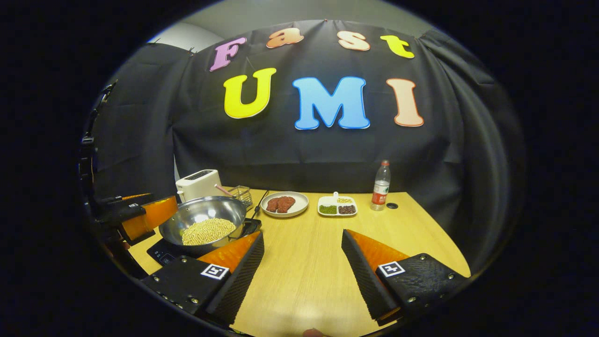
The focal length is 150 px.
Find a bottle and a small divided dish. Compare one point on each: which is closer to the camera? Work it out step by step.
Bottle: pixel (383, 173), depth ≈ 51.8 cm
Small divided dish: pixel (331, 200), depth ≈ 65.5 cm
Compare the depths: 51.8 < 65.5
Closer: bottle
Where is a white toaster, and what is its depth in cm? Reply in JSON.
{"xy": [196, 185], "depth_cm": 54.1}
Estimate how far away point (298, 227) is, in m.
0.497
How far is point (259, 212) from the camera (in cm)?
60.3
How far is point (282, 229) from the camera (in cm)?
49.4
